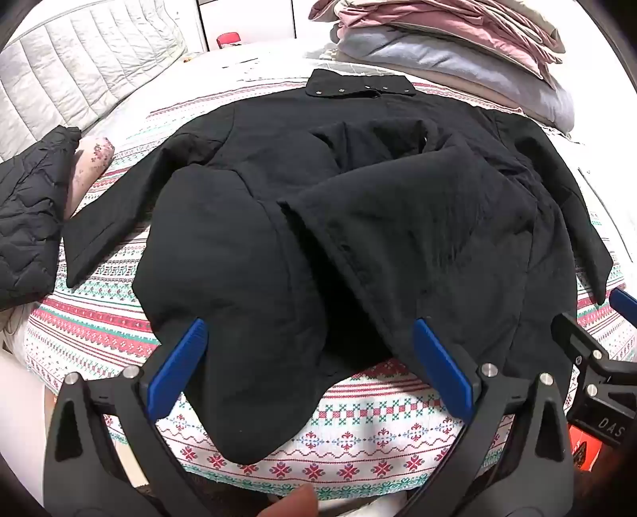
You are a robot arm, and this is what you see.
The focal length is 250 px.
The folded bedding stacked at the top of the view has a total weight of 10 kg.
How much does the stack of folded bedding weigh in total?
10 kg
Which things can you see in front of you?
I can see a black garment spread on a patterned bedspread, a quilted black item, a stack of folded bedding, a white padded panel and black gripper fingers with blue pads.
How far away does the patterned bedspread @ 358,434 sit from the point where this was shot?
148 mm
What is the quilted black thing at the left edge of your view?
It looks like part of a puffy, padded garment, such as a jacket.
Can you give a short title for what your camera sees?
Robot grippers over laundry on a bed
